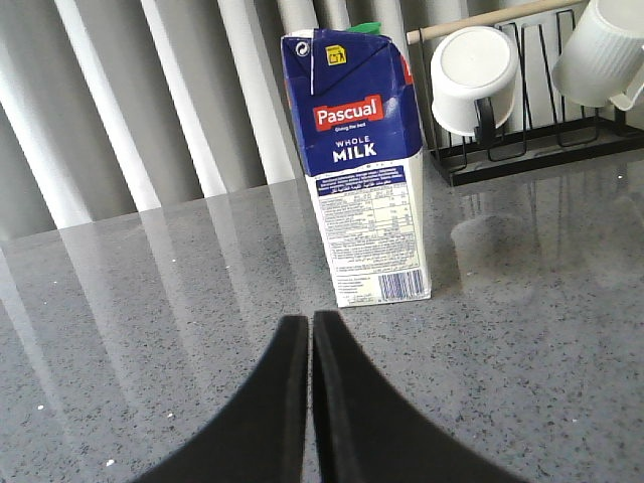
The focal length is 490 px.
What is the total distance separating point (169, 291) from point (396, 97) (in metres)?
0.302

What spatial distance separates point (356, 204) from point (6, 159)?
73.2 centimetres

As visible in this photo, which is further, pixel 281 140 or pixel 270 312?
pixel 281 140

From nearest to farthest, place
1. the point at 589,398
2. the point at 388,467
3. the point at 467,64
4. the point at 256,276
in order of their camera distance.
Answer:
1. the point at 388,467
2. the point at 589,398
3. the point at 256,276
4. the point at 467,64

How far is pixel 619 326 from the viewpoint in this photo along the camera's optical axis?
0.970 feet

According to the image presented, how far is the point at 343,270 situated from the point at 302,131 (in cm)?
10.7

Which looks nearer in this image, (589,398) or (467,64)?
(589,398)

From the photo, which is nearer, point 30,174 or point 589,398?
point 589,398

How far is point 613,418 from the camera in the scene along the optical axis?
23.7 cm

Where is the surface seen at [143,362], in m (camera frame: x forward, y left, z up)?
(0.379, 0.137, -0.110)

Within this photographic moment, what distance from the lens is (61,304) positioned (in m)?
0.525

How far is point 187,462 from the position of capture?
63mm

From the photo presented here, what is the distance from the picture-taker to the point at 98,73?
0.742 m

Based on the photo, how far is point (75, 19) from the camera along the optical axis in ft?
2.350

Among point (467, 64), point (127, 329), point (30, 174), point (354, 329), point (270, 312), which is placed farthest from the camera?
point (30, 174)

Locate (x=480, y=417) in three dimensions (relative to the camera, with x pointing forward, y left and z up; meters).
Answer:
(0.256, -0.081, -0.102)

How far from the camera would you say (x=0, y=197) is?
832 mm

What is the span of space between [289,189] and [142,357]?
1.300 ft

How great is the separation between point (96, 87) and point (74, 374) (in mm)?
516

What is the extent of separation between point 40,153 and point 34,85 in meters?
0.105

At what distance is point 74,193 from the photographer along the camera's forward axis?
0.818 m

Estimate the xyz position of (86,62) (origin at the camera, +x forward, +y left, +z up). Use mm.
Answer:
(745, 354, 234)

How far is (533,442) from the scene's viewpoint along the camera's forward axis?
23.5 cm
